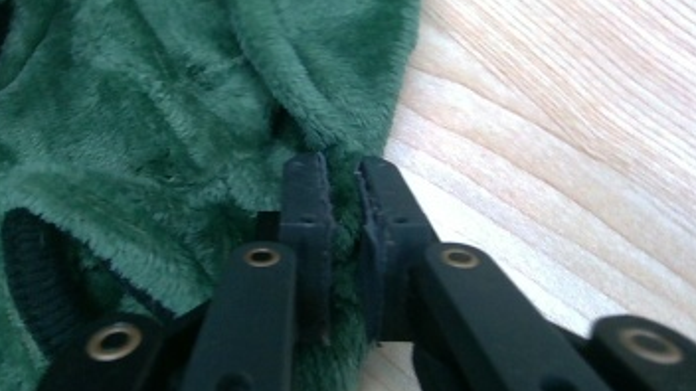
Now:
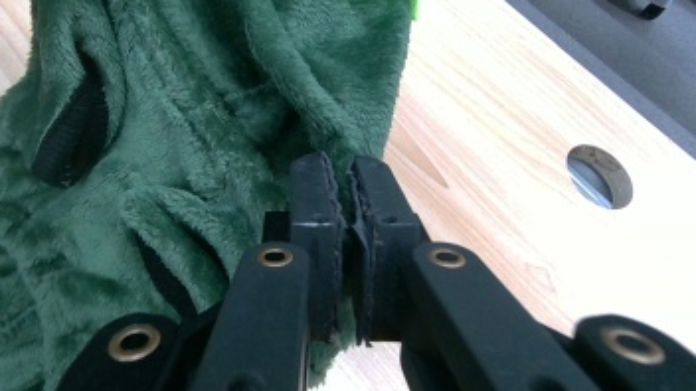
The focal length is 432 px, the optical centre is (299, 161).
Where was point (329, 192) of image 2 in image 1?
on the gripper
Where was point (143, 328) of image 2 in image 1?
on the gripper
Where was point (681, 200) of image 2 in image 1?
out of view
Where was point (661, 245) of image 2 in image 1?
out of view
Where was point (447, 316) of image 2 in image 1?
on the gripper
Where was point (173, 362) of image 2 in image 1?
on the gripper
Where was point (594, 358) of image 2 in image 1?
on the gripper
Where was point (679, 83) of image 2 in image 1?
out of view
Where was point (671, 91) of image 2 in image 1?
out of view
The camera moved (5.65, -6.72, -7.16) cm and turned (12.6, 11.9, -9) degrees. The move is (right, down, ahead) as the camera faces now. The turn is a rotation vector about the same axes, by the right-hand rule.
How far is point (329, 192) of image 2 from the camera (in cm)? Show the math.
Same point in image 1: it moves with the camera, so can't triangulate
Estimated depth: about 8.6 cm
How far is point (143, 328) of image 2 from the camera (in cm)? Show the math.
Same point in image 1: it moves with the camera, so can't triangulate
Estimated depth: about 5.7 cm
